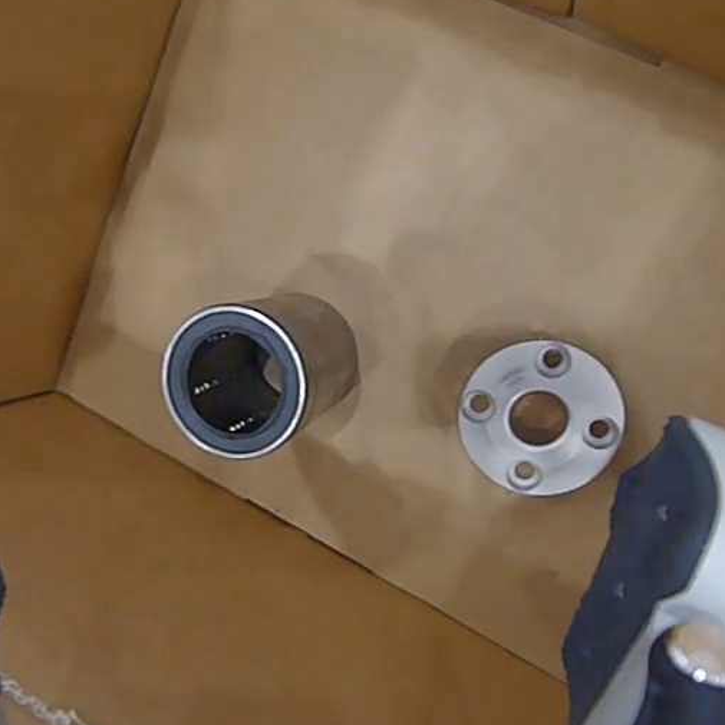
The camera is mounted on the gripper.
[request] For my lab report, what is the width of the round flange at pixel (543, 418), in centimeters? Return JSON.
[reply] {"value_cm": 5.5}
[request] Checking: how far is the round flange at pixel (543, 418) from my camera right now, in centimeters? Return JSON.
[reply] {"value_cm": 24.2}
